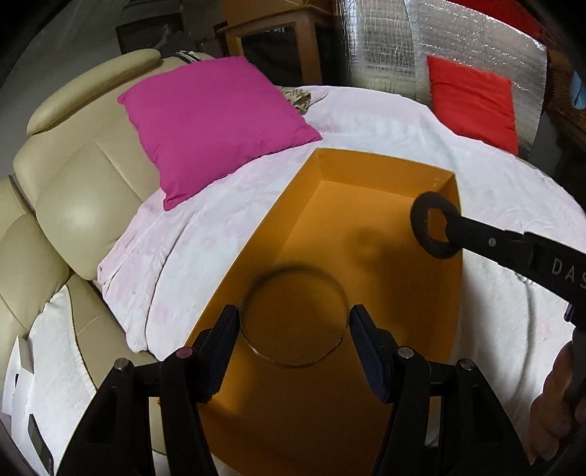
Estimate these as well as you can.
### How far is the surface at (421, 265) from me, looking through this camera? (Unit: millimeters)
Approximately 222 mm.

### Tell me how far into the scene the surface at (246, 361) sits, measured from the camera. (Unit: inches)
The surface at (246, 361) sits about 7.7 in away.

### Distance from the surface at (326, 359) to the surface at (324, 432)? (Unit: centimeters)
About 7.0 cm apart.

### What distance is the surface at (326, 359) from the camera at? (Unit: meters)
0.185 m from the camera.

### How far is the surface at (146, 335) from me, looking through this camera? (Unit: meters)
It's about 0.261 m away.

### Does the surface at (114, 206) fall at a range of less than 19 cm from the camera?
No.

